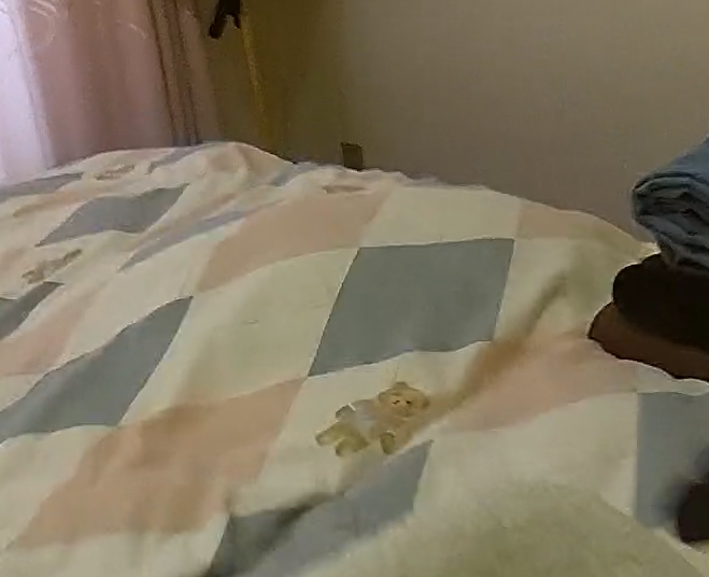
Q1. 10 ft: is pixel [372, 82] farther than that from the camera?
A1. no

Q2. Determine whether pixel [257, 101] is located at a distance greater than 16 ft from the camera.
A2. no

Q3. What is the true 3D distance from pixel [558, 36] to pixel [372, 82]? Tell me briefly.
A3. Straight-line distance, pixel [558, 36] to pixel [372, 82]: 2.1 ft.

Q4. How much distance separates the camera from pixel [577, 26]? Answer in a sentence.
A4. As far as I can tell, pixel [577, 26] is 5.4 ft from the camera.

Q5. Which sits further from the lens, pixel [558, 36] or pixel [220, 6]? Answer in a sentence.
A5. Between pixel [220, 6] and pixel [558, 36], the object deeper in the scene is pixel [220, 6].

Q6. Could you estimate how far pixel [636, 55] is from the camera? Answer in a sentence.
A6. Pixel [636, 55] is at a depth of 5.2 ft.

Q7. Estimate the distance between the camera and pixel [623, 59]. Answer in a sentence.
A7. The camera is separated from pixel [623, 59] by 5.2 ft.

